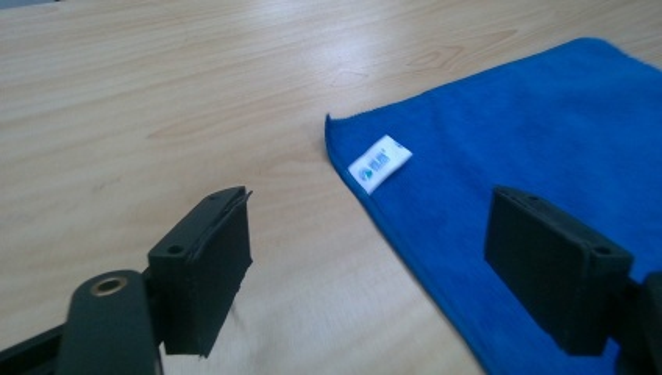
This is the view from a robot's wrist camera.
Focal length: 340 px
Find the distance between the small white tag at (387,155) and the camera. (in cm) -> 20.2 cm.
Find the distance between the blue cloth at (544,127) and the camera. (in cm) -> 23.7 cm.
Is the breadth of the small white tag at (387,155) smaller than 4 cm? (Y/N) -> Y.
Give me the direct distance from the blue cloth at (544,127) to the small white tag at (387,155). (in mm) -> 123 mm.
